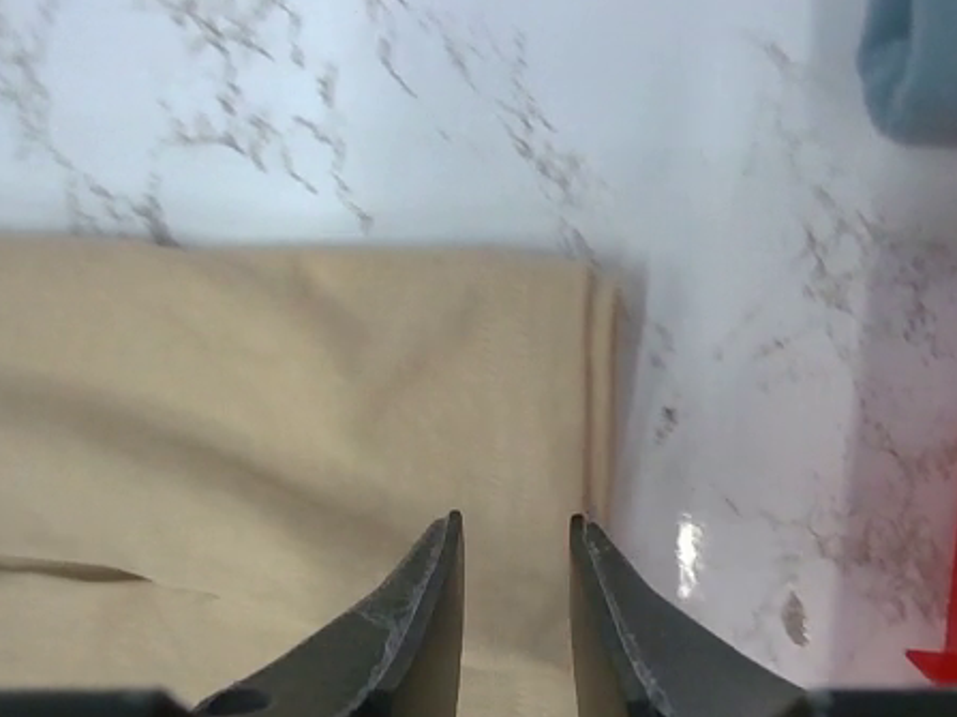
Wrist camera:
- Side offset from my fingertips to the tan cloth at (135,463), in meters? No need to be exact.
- 0.10 meters to the left.
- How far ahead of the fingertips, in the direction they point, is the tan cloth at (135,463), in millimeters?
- Approximately 48 millimeters.
